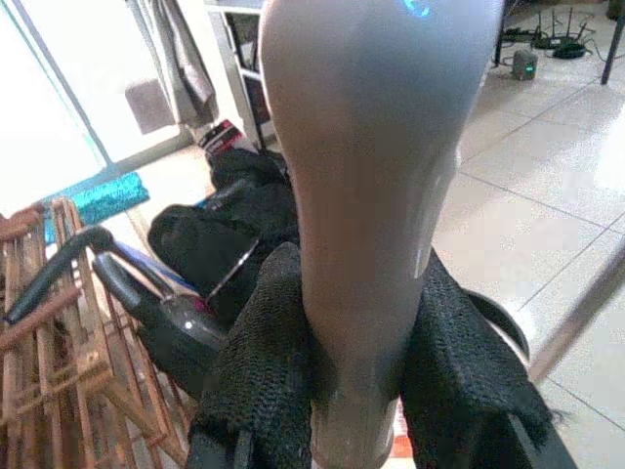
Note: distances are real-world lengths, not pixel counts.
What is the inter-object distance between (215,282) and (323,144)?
73.1cm

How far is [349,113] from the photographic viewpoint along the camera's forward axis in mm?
61

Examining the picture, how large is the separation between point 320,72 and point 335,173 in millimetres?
15

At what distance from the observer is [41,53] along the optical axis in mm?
1547

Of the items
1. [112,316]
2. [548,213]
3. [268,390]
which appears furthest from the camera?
[548,213]

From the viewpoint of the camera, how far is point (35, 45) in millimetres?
1528

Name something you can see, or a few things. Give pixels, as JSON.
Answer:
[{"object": "grey broom handle", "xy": [366, 195]}]

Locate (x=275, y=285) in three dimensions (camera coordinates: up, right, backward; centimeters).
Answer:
(-0.9, -0.7, -7.4)

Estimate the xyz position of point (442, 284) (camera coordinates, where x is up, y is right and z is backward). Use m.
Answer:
(-0.009, 0.023, -0.073)

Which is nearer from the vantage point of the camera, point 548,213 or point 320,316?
point 320,316

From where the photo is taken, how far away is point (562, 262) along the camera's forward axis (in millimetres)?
1004

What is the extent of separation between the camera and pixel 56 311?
56.1 cm

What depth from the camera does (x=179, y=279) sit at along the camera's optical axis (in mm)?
805

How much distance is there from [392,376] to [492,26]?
0.197ft

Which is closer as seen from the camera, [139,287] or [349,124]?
[349,124]

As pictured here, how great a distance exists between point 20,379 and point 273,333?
58.9 cm

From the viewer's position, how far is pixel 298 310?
0.069 m

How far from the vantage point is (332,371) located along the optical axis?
6.8 centimetres
